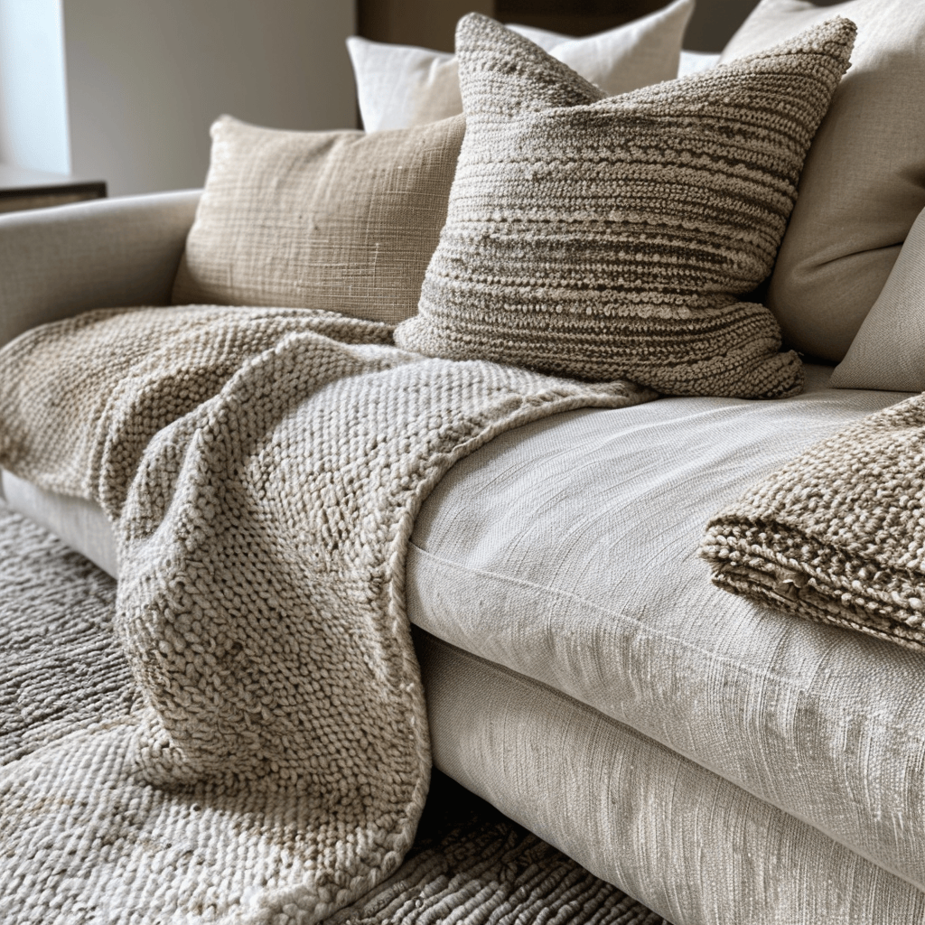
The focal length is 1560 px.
For my lab report, what is the width of the woven textured pillow at (624, 218)? Tell me briefly. About 1.5 feet, judging by the image.
Tell me how far into the scene the woven textured pillow at (624, 218) sits, measured from the camera. Tell me briefly. Around 5.3 feet.
